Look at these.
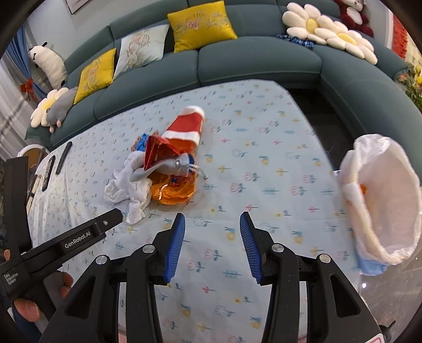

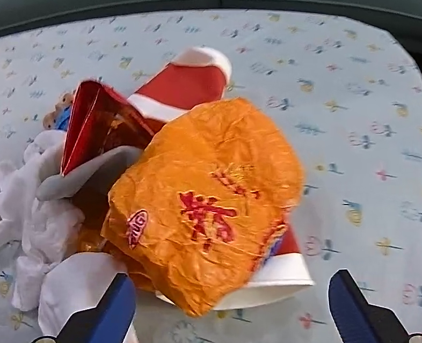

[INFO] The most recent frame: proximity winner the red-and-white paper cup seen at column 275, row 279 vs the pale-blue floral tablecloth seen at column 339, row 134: red-and-white paper cup
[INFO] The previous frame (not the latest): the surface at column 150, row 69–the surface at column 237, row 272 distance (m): 1.035
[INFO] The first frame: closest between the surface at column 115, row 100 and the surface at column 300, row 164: surface at column 300, row 164
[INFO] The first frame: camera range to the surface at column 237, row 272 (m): 0.190
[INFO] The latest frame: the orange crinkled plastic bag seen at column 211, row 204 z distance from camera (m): 0.160
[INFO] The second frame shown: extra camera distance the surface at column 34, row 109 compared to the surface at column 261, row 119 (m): 0.108
